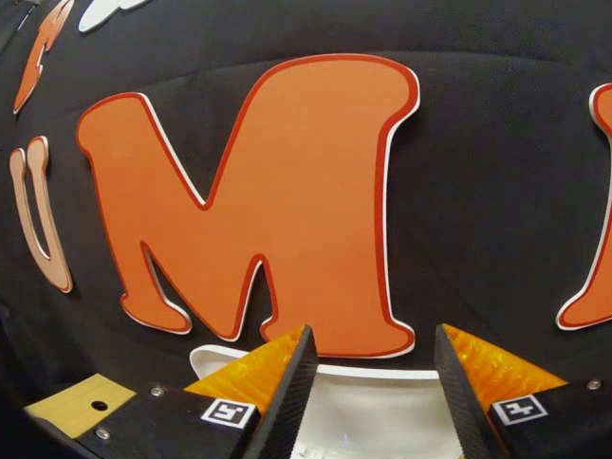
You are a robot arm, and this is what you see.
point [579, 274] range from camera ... 196 millimetres.
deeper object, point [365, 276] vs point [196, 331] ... Point [196, 331].
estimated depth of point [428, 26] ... 168 millimetres.
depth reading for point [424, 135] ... 198 millimetres.
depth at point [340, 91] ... 198 millimetres.
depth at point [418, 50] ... 177 millimetres.
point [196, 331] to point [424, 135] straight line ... 332 millimetres.
